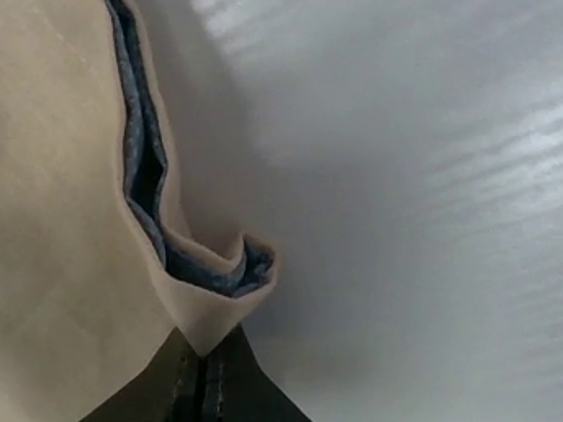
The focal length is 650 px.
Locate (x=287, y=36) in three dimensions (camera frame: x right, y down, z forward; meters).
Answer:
(0.001, -0.033, 0.124)

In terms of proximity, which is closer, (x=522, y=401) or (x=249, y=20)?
(x=249, y=20)

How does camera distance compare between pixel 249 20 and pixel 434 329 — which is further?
pixel 434 329

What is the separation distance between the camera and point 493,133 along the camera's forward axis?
127 millimetres

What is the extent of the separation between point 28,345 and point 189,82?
0.08 meters

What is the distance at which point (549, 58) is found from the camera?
12.1 centimetres

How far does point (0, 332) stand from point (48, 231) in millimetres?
32

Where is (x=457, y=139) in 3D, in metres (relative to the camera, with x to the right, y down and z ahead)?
(0.034, -0.014, 0.129)

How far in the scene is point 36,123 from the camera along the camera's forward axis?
13.2 centimetres

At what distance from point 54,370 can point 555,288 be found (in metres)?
0.12

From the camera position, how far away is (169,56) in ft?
0.41

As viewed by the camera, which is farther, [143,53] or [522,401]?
[522,401]

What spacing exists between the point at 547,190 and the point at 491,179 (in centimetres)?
1.1

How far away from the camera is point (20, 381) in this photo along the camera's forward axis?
0.16 meters

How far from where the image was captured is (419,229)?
136mm

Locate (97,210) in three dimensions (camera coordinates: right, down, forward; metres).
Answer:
(-0.040, 0.000, 0.138)

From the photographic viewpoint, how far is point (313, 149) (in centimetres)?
13.2

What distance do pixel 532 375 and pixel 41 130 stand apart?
0.12 m

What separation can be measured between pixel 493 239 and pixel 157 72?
0.08 meters

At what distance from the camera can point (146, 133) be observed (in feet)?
0.41

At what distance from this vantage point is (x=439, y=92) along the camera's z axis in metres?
0.12
